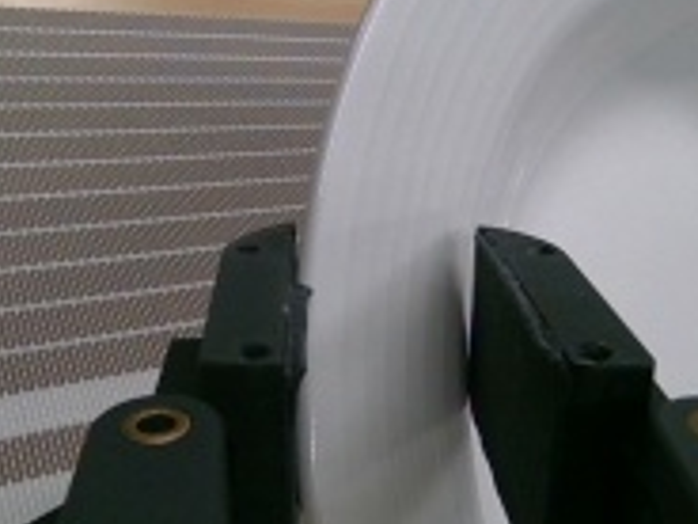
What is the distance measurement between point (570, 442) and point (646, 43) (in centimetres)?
11.6

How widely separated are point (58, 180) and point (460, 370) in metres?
0.18

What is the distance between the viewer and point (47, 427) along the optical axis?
0.657 ft

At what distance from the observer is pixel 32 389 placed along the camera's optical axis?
0.20 meters

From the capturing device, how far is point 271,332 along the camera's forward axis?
0.264 ft

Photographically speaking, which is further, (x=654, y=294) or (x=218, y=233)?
(x=218, y=233)

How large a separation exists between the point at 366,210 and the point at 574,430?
3.5 centimetres

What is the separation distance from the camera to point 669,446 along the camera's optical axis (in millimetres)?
69

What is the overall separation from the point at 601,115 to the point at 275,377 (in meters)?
0.11

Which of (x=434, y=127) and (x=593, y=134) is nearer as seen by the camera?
(x=434, y=127)

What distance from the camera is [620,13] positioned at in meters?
0.15

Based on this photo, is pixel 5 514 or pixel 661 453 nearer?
pixel 661 453

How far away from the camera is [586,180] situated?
0.16 m

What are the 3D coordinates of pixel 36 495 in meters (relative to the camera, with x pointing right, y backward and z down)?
(-0.073, -0.189, 0.054)

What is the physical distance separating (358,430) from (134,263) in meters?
0.16

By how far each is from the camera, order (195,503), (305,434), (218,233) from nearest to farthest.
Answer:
(195,503) → (305,434) → (218,233)

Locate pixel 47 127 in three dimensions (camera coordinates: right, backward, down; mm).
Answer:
(-97, -261, -43)

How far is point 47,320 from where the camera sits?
218 mm

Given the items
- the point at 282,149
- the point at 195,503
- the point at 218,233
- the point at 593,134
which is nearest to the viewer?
the point at 195,503

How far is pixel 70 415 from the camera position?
8.04 inches

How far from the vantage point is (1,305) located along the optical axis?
21.5 centimetres

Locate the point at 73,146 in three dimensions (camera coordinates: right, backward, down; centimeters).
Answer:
(-8.8, -26.0, -3.7)

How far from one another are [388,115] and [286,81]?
0.23 meters
